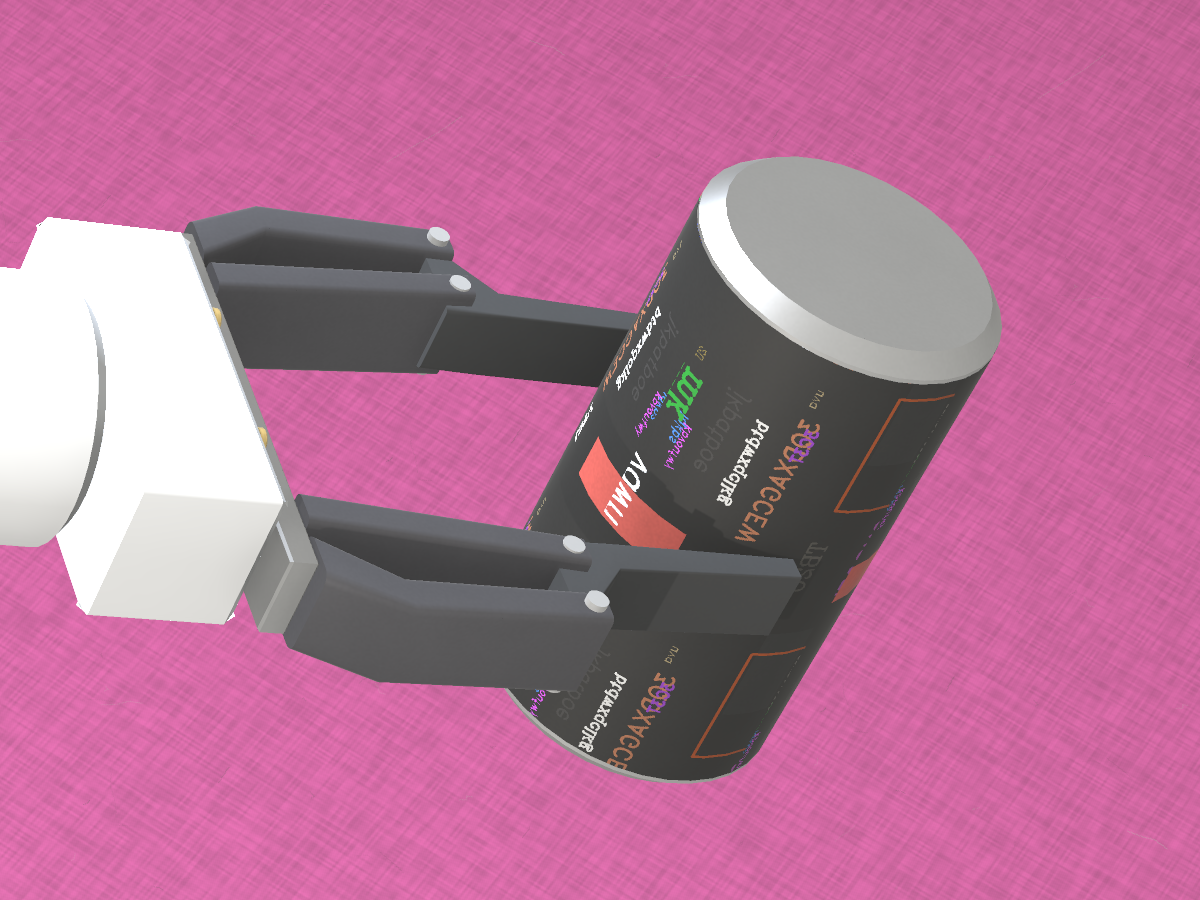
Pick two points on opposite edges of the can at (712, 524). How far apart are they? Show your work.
Actual size ≈ 13.4 cm
Opposite edges: (585, 760), (894, 187)
Size in pixels = sqrt((894 - 585)^2 + (760 - 187)^2) = 651 px
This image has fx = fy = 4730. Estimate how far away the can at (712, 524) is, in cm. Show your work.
Distance = focal length * actual size / size in pixels = 4730 * 13.4 / 651 = 97.4 cm
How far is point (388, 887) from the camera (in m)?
2.152
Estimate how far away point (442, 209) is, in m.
2.404
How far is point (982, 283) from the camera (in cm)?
94.3
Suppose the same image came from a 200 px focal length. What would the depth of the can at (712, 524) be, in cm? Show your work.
Distance = focal length * actual size / size in pixels = 200 * 13.4 / 651 = 4.1 cm
